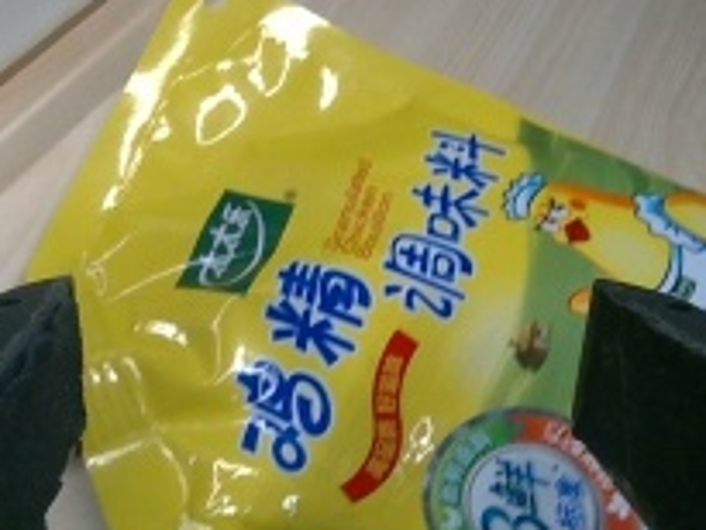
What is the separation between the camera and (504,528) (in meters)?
0.15

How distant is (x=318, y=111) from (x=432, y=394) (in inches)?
3.41

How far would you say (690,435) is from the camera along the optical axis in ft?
0.27

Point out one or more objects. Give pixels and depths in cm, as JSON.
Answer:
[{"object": "pouch", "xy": [432, 332], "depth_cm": 17.0}]

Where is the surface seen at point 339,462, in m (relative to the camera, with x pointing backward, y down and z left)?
(-0.155, 0.041, 0.003)

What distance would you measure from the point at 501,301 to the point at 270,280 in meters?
0.05

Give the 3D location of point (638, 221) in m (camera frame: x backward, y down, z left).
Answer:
(-0.195, -0.011, -0.070)

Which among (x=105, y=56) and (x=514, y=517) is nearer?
(x=514, y=517)

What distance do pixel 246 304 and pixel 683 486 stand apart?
106 millimetres

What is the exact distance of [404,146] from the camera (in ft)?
0.66

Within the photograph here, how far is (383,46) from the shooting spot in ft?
0.82

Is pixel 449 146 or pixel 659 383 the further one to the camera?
pixel 449 146

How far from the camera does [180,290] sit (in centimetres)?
17.3

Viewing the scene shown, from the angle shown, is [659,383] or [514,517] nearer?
[659,383]

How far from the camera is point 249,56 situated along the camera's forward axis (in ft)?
0.68

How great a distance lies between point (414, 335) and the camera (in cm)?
17.0

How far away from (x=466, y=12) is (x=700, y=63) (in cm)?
8.0

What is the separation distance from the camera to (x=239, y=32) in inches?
8.14
